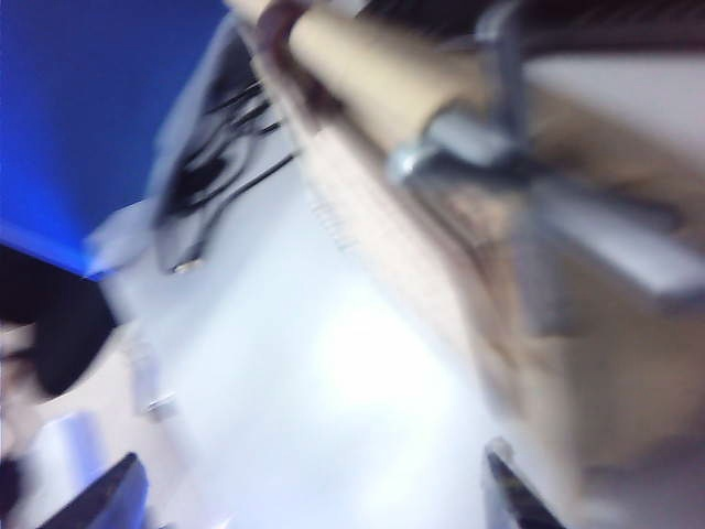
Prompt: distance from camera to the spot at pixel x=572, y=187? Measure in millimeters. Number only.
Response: 77

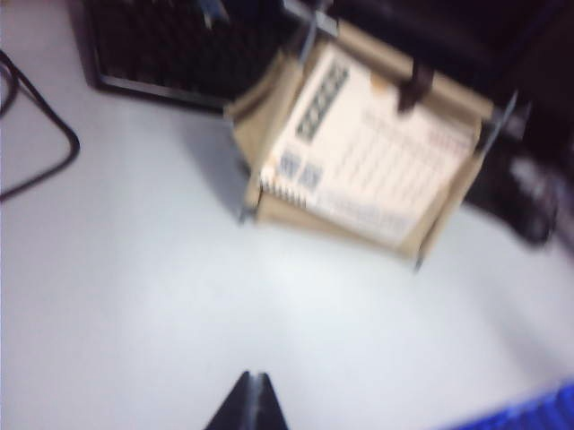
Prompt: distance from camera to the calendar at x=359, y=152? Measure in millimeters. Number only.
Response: 324

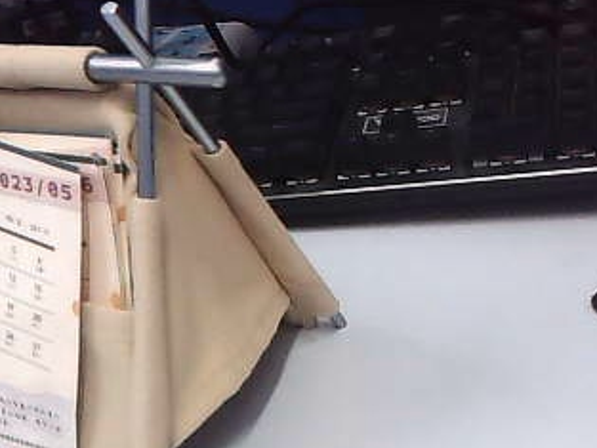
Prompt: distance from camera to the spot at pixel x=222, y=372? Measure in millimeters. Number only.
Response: 295

